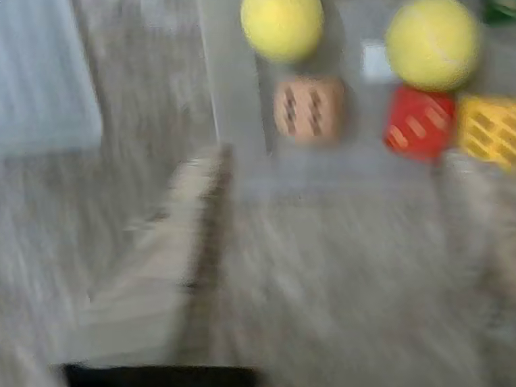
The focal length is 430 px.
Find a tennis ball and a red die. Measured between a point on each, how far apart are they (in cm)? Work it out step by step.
Tennis ball: pixel (281, 6), depth: about 31.2 cm
Red die: pixel (419, 129), depth: about 32.7 cm
Gap in the image plane: about 13.5 cm
Depth gap = 32.7 - 31.2 = 1.5 cm
Straight-line distance = sqrt(gap in the image plane^2 + depth gap^2) = sqrt(13.5^2 + 1.5^2) = 13.6 cm
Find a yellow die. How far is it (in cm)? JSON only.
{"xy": [498, 132], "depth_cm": 30.7}
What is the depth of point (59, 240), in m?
0.528
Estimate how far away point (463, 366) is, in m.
0.409
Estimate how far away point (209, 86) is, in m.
0.409
